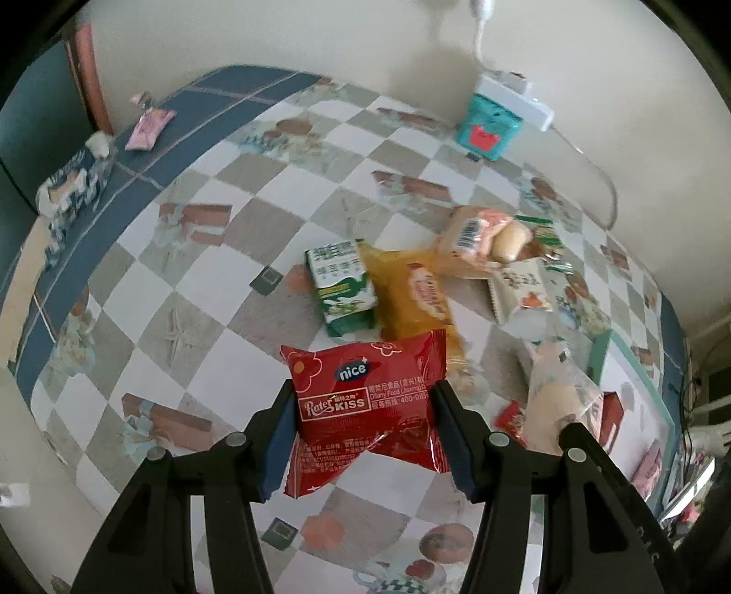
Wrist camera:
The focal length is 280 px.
camera to the point at (467, 124) distance pls
(in cm) Roughly is fine. Answer: Around 32 cm
Is the distance from the camera to the point at (426, 524) greater than the distance to the point at (142, 274)? Reply YES or NO. Answer: NO
Roughly how far is the point at (150, 224) from the point at (394, 471) in the actual scene? (in cm) Roughly is fine. Answer: Around 33 cm
Which is farther from the spot the photo was taken from, the point at (259, 388) or the point at (594, 291)? Answer: The point at (594, 291)
